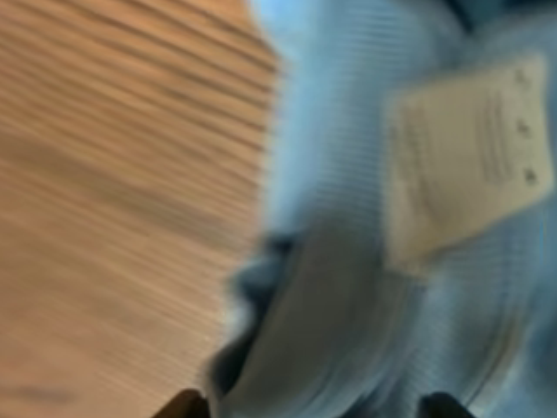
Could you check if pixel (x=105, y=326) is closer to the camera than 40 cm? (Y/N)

Y.

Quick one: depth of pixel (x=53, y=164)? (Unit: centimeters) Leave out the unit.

17.9

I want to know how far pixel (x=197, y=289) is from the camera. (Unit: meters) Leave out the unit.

0.175

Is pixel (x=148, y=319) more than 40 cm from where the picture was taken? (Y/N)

N.

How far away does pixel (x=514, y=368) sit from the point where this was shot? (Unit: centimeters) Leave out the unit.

14.4

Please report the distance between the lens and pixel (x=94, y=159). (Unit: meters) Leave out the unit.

0.173

